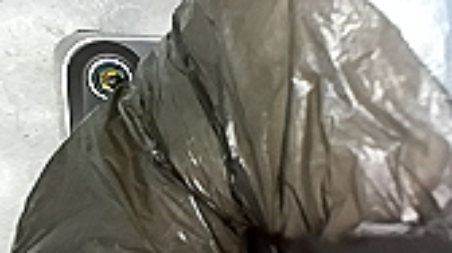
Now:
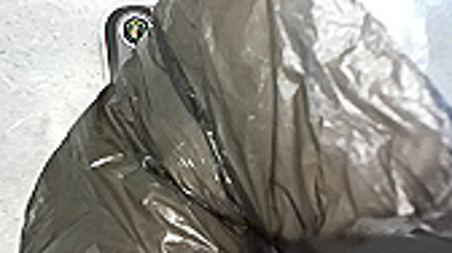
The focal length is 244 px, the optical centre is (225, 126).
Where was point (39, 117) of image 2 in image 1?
out of view
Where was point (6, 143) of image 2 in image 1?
out of view
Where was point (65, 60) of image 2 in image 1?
[11, 30]
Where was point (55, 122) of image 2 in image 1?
out of view
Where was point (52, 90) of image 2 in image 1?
out of view
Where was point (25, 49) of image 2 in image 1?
out of view
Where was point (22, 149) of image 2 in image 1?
out of view
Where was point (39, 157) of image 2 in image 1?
out of view
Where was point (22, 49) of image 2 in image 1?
out of view
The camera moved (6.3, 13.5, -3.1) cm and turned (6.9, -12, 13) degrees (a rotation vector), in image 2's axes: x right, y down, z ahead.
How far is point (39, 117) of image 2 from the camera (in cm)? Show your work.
In image 1: out of view, so can't triangulate
Depth ~ 63.7 cm
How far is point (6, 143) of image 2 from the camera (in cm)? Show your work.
In image 1: out of view, so can't triangulate
Depth ~ 61.6 cm
